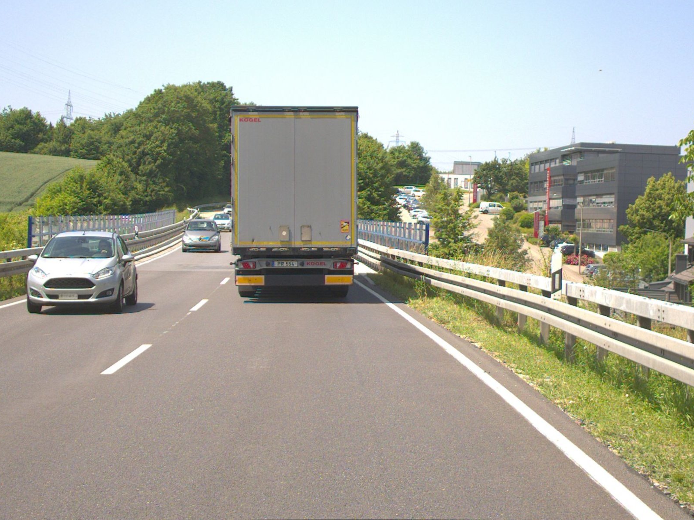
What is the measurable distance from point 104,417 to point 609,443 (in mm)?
4100

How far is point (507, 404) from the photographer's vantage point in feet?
42.8

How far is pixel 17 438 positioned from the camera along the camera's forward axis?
35.4 feet

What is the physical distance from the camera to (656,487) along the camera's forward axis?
8864 millimetres

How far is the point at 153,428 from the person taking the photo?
1139cm

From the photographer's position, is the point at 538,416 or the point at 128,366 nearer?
the point at 538,416

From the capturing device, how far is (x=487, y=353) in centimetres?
1861

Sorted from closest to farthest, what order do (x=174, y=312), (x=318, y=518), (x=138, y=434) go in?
1. (x=318, y=518)
2. (x=138, y=434)
3. (x=174, y=312)

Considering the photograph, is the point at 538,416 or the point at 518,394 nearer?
the point at 538,416

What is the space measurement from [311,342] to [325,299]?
11097mm

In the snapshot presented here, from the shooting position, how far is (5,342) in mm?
19662

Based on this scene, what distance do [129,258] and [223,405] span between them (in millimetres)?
15439

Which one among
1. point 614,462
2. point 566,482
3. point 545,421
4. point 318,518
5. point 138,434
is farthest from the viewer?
point 545,421

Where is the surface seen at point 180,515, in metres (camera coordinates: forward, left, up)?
(7.95, 0.89, -1.35)

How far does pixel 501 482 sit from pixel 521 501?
59cm

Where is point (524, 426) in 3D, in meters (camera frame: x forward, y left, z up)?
(11.68, -1.40, -1.30)

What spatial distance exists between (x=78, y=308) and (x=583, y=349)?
42.0 feet

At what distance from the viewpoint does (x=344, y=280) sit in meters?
29.5

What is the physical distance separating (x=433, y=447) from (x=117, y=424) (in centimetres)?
264

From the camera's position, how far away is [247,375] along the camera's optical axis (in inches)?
613

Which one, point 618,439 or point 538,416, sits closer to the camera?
point 618,439

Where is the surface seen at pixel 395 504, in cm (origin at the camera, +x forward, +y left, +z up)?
(843, -28, -138)

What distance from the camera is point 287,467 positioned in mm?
9595
